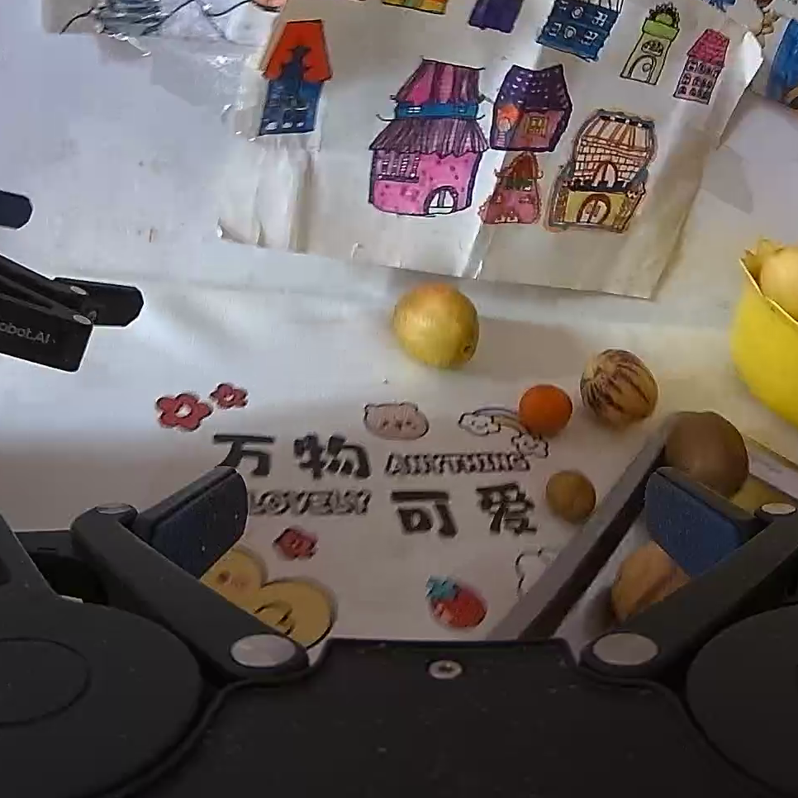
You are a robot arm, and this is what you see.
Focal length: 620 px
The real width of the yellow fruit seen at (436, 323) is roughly 5.7 cm.
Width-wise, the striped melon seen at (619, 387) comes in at 5.4 cm.
